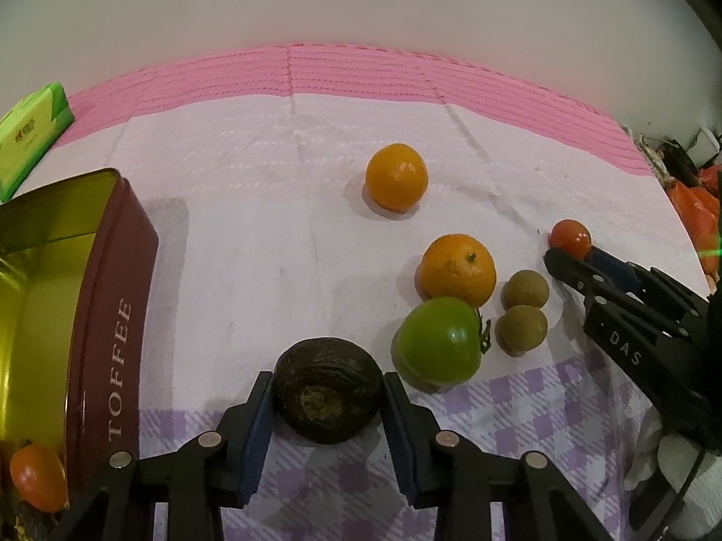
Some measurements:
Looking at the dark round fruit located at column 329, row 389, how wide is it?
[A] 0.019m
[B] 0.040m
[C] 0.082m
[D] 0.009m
B
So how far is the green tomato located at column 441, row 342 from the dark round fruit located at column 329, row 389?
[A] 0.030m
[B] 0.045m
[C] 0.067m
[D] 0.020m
B
